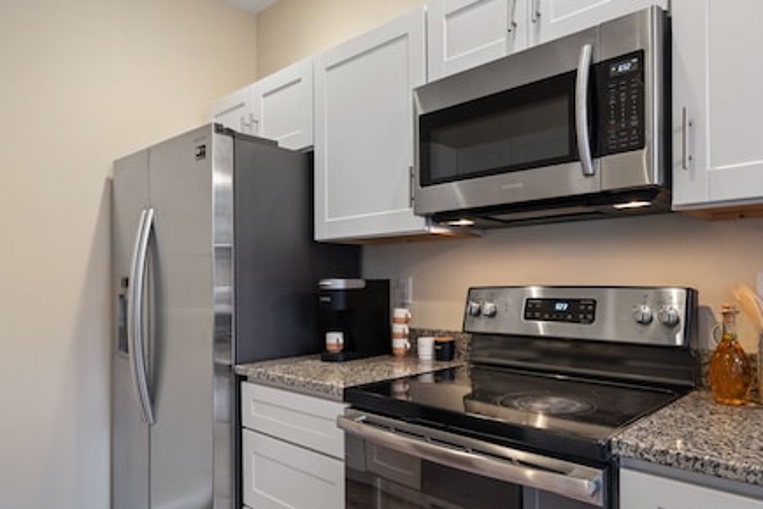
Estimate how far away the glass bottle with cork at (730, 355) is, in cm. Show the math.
Opposite edges: (730, 306), (730, 405)
True span ≈ 24.8 cm
Span in pixels = 405 − 306 = 99 px
Focal length ≈ 530 px
Distance = focal length × true span ÷ span in pixels = 530 × 24.8 ÷ 99 = 132.8 cm
